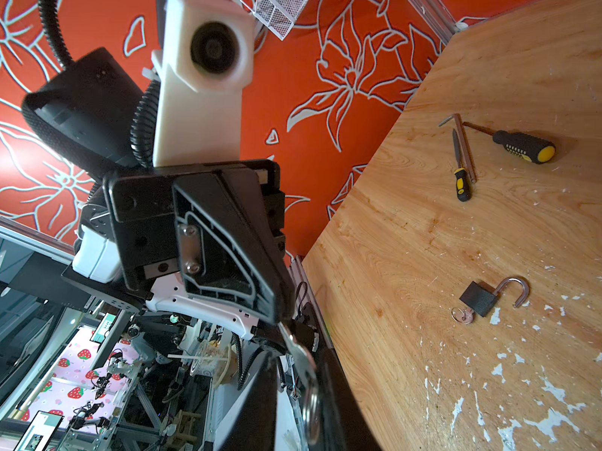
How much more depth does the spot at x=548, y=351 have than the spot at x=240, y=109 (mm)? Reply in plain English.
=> Compared with the spot at x=240, y=109, the spot at x=548, y=351 is farther from the lens by 116 mm.
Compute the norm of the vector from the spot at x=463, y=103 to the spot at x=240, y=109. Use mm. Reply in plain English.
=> Between the spot at x=463, y=103 and the spot at x=240, y=109, the distance is 543 mm.
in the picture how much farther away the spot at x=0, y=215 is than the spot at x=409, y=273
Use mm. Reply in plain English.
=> Compared with the spot at x=409, y=273, the spot at x=0, y=215 is farther from the lens by 194 mm.
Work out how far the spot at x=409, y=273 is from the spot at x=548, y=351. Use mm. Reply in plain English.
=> Taking depth into account, the spot at x=409, y=273 and the spot at x=548, y=351 are 192 mm apart.
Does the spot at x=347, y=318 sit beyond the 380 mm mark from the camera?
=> Yes.
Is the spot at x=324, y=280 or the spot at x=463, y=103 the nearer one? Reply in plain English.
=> Of the spot at x=324, y=280 and the spot at x=463, y=103, nearest the camera position is the spot at x=463, y=103.
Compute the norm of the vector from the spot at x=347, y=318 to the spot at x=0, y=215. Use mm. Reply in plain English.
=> A straight line from the spot at x=347, y=318 to the spot at x=0, y=215 would be 874 mm long.
